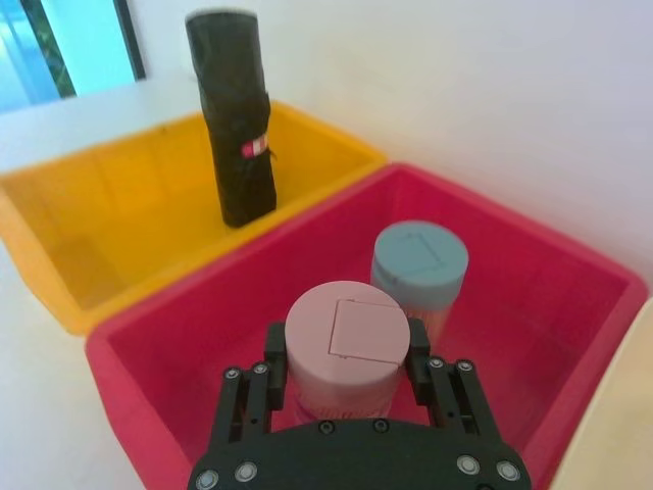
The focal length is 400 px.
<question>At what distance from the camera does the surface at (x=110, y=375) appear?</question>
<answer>179 mm, roughly.</answer>
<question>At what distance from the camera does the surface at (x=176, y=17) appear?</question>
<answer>559 mm, roughly.</answer>
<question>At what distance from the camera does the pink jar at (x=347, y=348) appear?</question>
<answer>153 mm, roughly.</answer>
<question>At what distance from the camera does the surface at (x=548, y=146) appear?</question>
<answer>271 mm, roughly.</answer>
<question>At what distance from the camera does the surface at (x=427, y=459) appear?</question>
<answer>99 mm, roughly.</answer>
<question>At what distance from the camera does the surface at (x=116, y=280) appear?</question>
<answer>315 mm, roughly.</answer>
